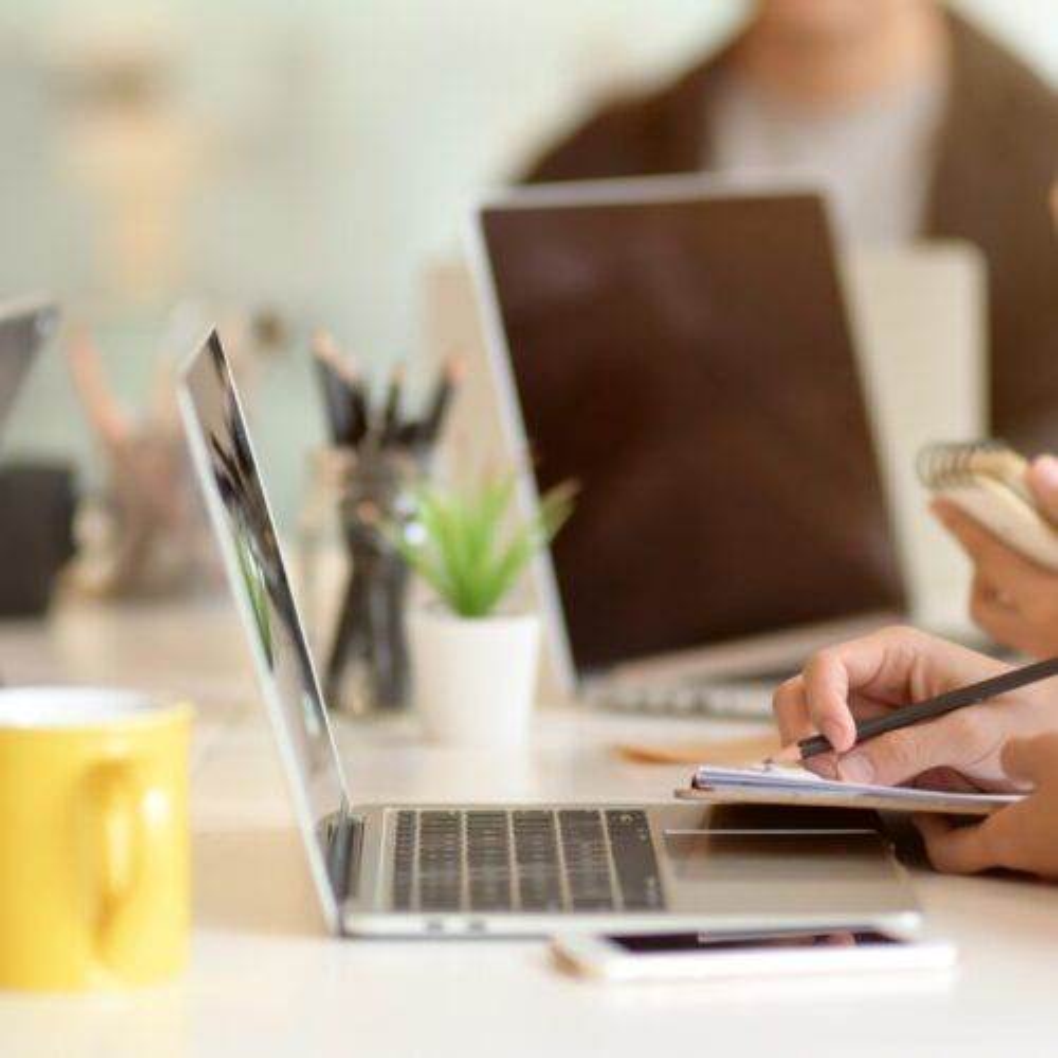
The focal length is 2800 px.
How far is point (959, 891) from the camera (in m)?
1.059
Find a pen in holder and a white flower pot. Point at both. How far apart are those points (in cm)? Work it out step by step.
Pen in holder: pixel (360, 536), depth ~ 145.3 cm
White flower pot: pixel (475, 676), depth ~ 135.7 cm
Offset in the image plane ~ 9.1 cm
Depth offset = 145.3 - 135.7 = 9.6 cm
Distance = sqrt(offset in the image plane**2 + depth offset**2) = sqrt(9.1**2 + 9.6**2) = 13.2 cm
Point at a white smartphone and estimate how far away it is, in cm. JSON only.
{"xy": [748, 955], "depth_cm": 95.6}
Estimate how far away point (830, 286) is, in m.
1.663
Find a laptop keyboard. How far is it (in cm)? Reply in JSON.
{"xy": [523, 860], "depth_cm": 104.3}
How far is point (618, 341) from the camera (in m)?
1.546
